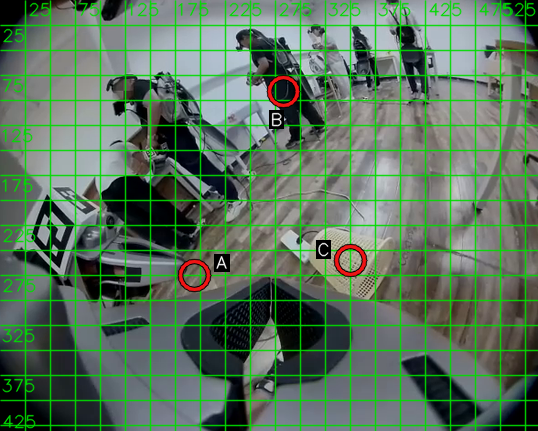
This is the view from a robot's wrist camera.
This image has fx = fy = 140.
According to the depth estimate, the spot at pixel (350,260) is 369 mm from the camera.
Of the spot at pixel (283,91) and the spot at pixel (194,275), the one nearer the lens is the spot at pixel (194,275).
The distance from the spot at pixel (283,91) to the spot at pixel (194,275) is 2120 mm.
